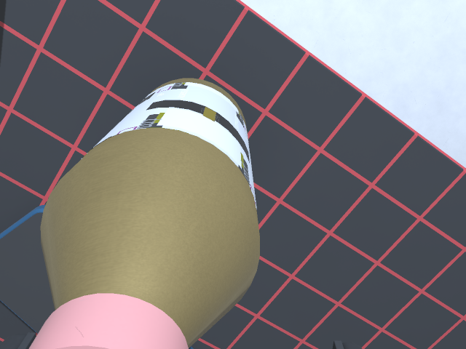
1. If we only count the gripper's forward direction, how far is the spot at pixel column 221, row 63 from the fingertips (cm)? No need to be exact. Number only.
14
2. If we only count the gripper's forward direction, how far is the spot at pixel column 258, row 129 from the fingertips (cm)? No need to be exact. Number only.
15
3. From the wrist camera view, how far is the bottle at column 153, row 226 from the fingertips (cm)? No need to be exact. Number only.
3
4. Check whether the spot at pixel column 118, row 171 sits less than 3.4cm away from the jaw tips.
No
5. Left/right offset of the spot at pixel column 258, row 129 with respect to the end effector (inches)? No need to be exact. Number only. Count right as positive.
+1
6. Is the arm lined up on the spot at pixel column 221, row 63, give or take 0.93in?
No
